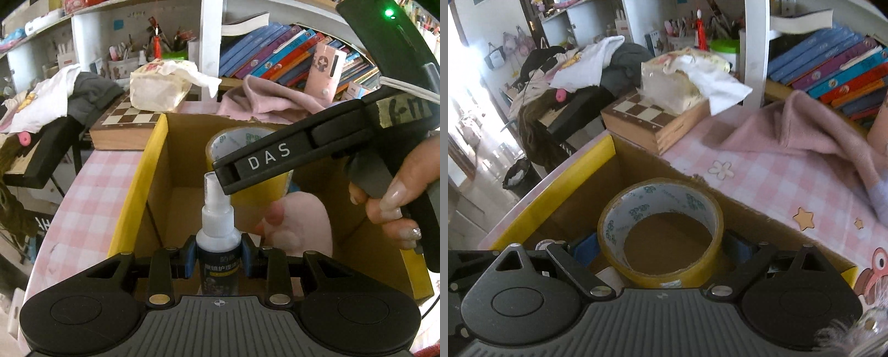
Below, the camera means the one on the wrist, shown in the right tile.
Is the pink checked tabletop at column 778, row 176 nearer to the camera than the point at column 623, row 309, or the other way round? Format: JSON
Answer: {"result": "point at column 623, row 309"}
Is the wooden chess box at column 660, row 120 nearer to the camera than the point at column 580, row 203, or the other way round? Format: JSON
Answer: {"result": "point at column 580, row 203"}
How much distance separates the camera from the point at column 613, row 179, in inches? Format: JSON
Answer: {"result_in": 9}
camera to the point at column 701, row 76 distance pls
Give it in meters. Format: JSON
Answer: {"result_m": 0.23}
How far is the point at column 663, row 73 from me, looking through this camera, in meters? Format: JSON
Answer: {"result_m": 0.26}
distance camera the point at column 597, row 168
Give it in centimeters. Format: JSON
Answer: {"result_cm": 19}
